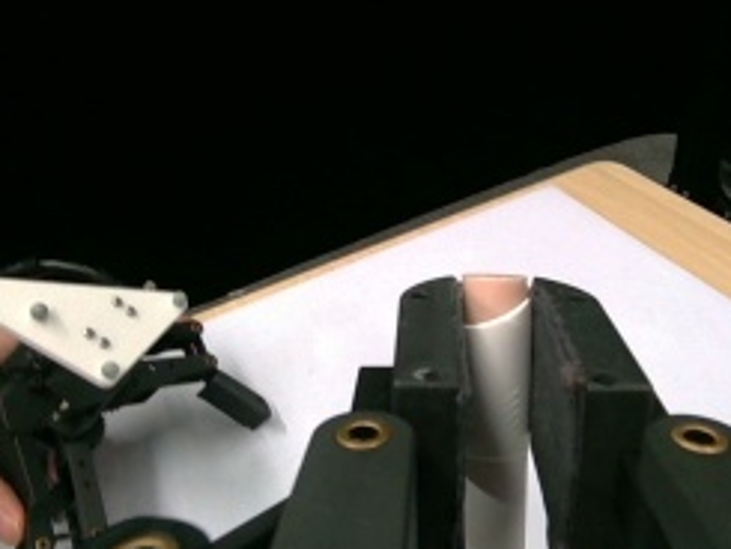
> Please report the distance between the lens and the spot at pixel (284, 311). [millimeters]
The depth is 472 millimeters.
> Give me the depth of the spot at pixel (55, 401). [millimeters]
About 314 millimeters.
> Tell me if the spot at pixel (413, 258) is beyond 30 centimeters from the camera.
Yes.
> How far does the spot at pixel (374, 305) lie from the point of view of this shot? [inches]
The camera is 18.1 inches from the spot at pixel (374, 305).
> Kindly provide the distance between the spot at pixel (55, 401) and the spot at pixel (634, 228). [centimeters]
Just about 41.2 centimeters.
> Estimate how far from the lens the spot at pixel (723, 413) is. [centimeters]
34.3 centimeters from the camera.
